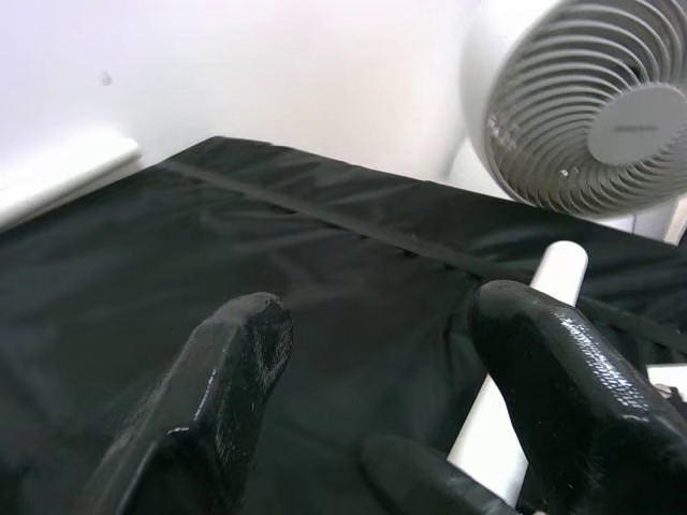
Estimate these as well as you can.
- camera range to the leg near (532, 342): 2.9 in
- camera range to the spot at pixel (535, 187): 16.0 in
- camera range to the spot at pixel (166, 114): 21.0 in
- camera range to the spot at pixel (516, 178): 15.9 in
